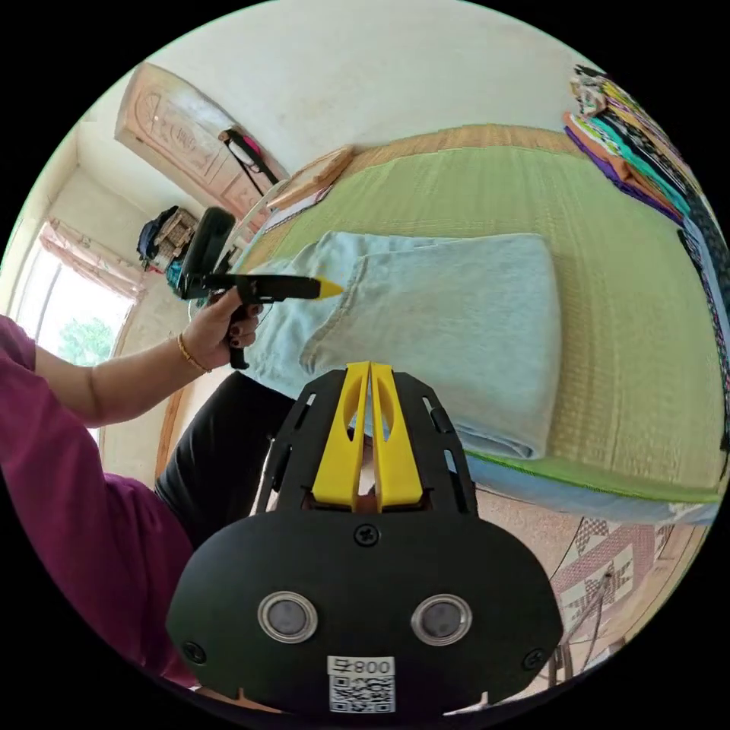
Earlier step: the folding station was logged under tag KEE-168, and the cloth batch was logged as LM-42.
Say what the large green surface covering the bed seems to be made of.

woven straw or reed

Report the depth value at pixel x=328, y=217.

53.8 cm

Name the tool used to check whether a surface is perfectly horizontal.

a spirit level

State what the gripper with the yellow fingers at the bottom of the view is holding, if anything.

It doesn't appear to be holding anything, as its yellow fingers are closed together.

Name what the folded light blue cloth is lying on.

a green woven mat

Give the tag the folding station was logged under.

The folding station was logged under tag KEE-168.

